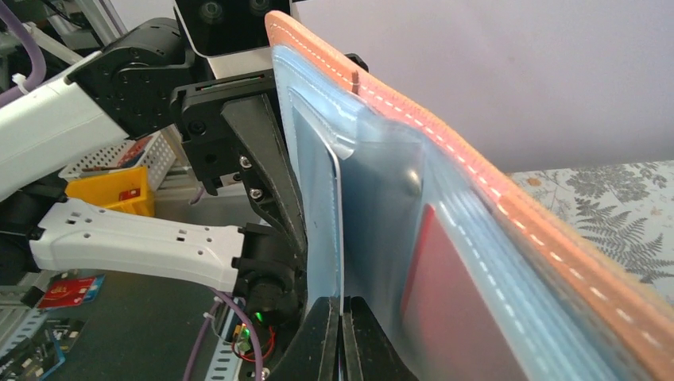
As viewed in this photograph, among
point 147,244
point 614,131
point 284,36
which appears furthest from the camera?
point 614,131

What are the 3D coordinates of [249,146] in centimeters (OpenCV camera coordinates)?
(-3.8, -2.0, 14.4)

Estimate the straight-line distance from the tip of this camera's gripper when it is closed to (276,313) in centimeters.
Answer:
35.9

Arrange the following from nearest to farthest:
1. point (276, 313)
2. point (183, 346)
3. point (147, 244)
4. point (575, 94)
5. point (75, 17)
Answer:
point (147, 244)
point (276, 313)
point (183, 346)
point (575, 94)
point (75, 17)

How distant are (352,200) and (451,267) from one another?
31mm

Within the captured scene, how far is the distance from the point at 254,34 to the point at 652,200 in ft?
2.029

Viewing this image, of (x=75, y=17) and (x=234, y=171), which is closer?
(x=234, y=171)

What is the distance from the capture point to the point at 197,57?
21.5cm

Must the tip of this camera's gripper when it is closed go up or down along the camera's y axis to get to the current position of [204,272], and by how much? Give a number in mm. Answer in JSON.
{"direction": "down", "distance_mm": 54}

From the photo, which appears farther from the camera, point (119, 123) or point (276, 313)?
point (276, 313)

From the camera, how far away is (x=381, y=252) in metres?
0.091

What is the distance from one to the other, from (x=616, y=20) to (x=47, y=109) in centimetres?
64.8

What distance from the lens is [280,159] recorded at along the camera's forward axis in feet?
0.472

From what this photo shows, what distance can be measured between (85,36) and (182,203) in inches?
15.35

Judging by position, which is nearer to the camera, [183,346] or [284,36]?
[284,36]

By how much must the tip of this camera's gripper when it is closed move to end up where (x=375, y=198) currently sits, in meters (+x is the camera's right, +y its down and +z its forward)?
(0.007, -0.033, -0.010)

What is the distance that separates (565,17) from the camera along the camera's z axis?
18.24 inches

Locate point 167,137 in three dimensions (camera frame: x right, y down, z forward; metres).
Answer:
(-0.378, -0.123, 0.750)

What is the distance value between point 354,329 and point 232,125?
0.352 feet

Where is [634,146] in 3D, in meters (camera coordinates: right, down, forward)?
(0.511, -0.081, 0.582)

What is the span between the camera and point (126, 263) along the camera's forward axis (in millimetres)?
360

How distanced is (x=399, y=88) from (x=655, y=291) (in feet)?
1.420

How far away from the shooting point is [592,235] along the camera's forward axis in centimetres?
48.2

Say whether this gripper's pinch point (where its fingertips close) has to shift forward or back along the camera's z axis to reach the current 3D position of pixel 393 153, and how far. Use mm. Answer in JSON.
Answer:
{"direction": "back", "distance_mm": 19}

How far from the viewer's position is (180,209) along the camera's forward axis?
2.348 feet

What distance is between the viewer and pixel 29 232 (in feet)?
1.060

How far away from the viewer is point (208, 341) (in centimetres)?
47.9
